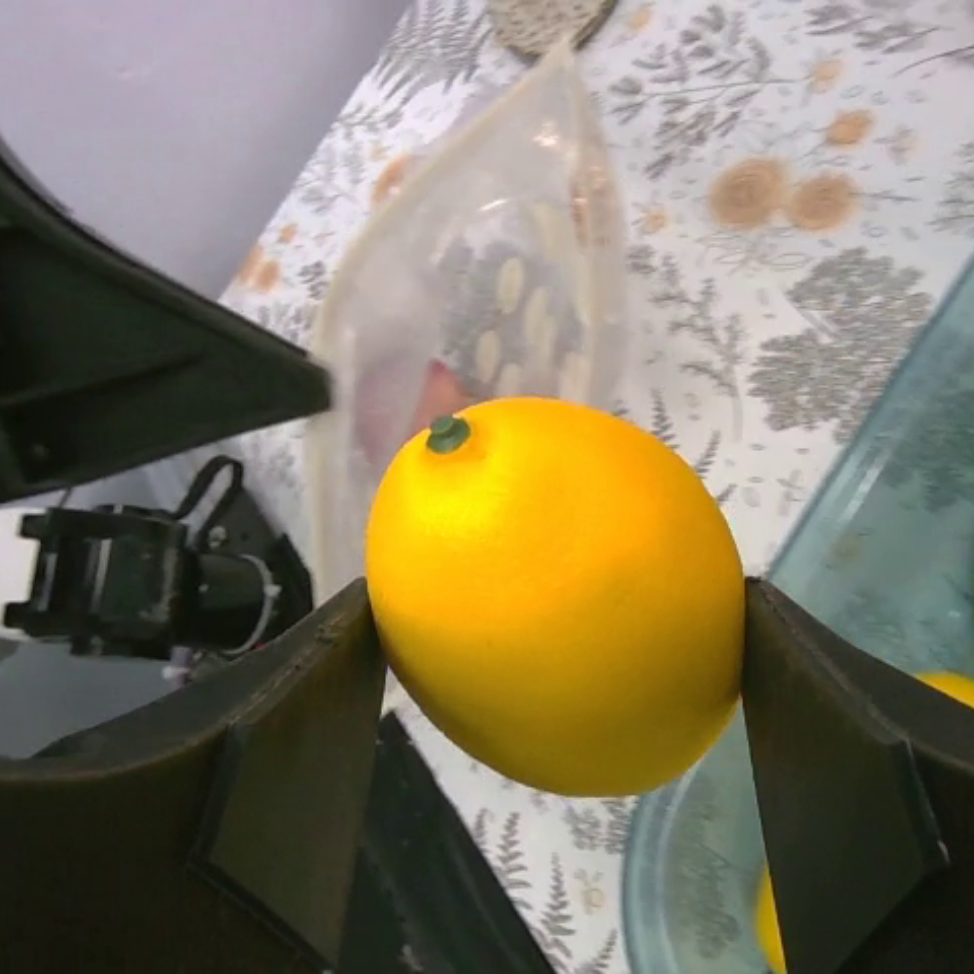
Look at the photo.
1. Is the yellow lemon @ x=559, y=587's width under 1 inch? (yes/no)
no
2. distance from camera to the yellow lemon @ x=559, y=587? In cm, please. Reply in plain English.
The yellow lemon @ x=559, y=587 sits 11.4 centimeters from the camera.
